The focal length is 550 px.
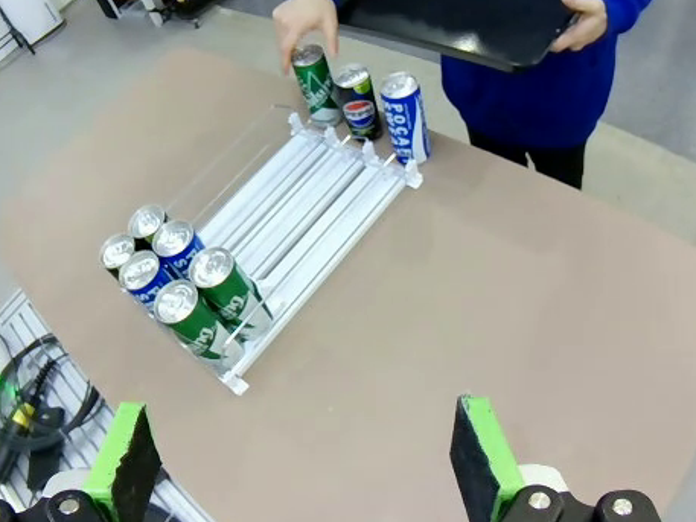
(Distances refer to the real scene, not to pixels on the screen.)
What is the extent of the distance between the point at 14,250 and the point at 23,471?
401 millimetres

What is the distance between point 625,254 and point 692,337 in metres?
0.134

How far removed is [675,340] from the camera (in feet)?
1.808

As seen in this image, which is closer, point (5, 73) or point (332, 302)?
point (332, 302)

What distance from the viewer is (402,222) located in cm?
72.6

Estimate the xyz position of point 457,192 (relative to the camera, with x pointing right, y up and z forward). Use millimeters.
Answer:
(148, 91, 731)

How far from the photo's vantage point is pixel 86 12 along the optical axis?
3.499 m

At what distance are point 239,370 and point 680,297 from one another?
53.6 centimetres

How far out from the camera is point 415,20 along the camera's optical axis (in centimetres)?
77.6

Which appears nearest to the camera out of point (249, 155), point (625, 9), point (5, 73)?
point (625, 9)

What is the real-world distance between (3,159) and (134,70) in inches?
35.71

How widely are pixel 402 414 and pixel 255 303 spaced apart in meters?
0.211

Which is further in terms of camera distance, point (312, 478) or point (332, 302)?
point (332, 302)

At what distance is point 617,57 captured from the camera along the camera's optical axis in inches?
83.01

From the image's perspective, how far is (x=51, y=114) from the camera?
9.072 ft

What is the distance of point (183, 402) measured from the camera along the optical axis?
65.1 cm

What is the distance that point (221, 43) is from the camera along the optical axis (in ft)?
8.776

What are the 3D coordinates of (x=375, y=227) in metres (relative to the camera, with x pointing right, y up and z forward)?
(0.036, 0.044, 0.730)

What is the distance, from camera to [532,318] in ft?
2.002

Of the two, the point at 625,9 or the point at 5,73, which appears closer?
the point at 625,9

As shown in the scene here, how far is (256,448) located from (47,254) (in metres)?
0.537

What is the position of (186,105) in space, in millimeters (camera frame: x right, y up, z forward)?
(-304, 294, 990)

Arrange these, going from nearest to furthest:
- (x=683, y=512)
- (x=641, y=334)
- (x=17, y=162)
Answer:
1. (x=641, y=334)
2. (x=683, y=512)
3. (x=17, y=162)
